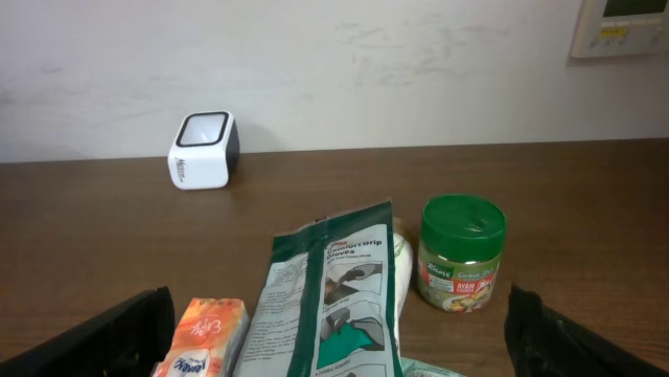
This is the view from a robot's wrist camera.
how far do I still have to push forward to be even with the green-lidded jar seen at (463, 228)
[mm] 156 millimeters
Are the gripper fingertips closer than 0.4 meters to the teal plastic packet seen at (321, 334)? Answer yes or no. Yes
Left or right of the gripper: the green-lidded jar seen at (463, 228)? Right
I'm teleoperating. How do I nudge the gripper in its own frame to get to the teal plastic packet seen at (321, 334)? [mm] Left by 8 millimeters, down by 124 millimeters, forward by 104 millimeters
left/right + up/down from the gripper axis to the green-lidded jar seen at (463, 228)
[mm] Right by 102 millimeters, down by 68 millimeters
